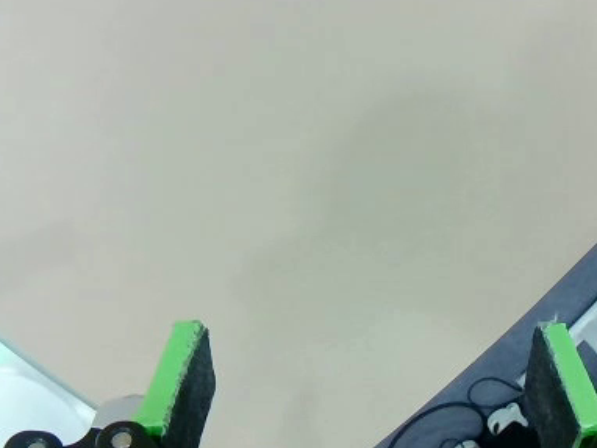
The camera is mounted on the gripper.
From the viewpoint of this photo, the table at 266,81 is 29.0 cm away.
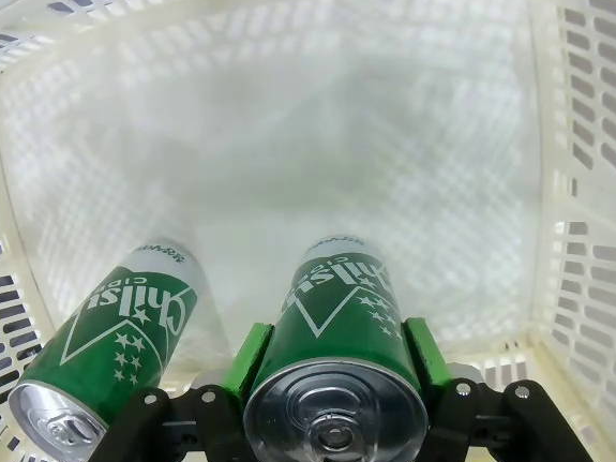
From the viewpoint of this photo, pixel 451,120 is 19.3 cm away.
